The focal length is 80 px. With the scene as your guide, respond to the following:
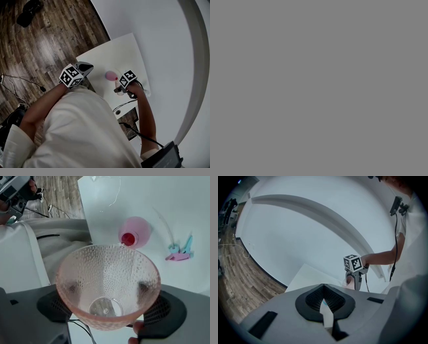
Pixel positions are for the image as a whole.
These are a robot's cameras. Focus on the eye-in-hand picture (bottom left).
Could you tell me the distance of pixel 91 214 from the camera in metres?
0.268

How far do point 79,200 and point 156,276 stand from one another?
1485 millimetres

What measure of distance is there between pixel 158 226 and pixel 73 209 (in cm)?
147.5

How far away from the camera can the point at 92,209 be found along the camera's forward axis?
0.255 meters

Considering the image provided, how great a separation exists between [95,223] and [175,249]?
0.936 ft

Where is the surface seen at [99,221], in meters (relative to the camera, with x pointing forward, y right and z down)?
(0.266, -0.023, -0.144)

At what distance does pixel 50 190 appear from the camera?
1210 millimetres

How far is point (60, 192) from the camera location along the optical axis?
1.121 metres

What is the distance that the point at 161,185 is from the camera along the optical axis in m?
0.127

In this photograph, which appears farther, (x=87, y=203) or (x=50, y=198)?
(x=50, y=198)

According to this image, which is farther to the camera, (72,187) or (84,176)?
(72,187)

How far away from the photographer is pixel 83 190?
0.765 ft

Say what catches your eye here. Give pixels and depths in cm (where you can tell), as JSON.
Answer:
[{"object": "cup", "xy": [110, 273]}, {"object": "white table", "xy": [192, 186]}, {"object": "container", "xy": [134, 233], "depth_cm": 10.3}]

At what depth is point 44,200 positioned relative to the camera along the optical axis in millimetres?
1441

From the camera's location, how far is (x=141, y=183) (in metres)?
0.149

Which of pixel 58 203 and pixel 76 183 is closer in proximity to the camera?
pixel 76 183

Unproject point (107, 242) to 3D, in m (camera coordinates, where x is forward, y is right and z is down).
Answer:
(0.290, 0.008, -0.065)

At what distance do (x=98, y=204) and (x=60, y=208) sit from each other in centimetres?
165.3
